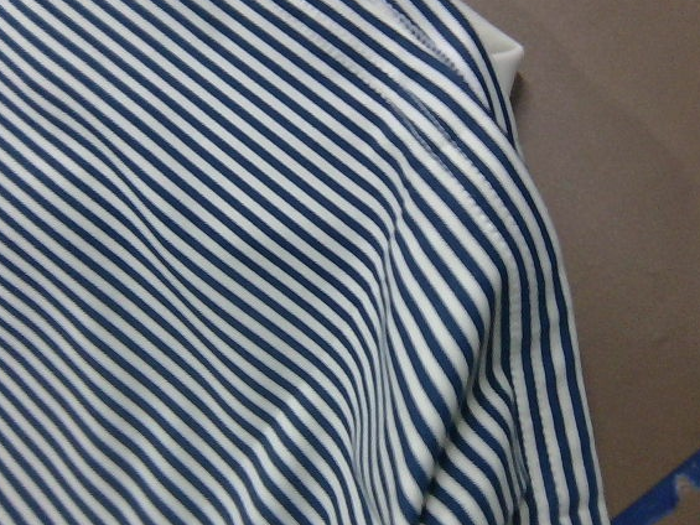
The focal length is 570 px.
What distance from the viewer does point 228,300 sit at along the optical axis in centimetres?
21.6

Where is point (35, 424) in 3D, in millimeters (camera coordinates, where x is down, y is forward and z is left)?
(64, 229, 125)

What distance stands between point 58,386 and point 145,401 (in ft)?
0.117

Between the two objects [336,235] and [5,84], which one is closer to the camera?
[336,235]

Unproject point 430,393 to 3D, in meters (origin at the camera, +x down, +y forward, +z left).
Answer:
(0.040, 0.173, -0.024)

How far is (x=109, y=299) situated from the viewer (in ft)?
0.745

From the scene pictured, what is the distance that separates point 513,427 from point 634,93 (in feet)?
0.400

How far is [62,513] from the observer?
22.2 centimetres

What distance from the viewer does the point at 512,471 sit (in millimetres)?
185

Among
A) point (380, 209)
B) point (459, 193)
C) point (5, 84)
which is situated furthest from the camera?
point (5, 84)

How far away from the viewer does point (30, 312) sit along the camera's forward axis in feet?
0.755

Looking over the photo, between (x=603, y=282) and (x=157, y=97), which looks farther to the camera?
(x=157, y=97)

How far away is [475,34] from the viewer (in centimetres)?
19.9

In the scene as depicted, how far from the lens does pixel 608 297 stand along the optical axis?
7.69 inches

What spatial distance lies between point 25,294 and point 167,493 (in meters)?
0.097

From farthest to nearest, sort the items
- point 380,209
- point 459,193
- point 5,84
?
point 5,84, point 380,209, point 459,193

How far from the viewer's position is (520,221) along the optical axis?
18.2cm

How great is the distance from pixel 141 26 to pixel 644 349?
0.723 feet

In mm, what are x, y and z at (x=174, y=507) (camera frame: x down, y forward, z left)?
(93, 219, 67)

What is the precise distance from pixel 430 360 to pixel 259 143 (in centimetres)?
10.4

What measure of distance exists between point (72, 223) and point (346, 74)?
0.121 metres

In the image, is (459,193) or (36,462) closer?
(459,193)

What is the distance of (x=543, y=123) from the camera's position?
199 millimetres
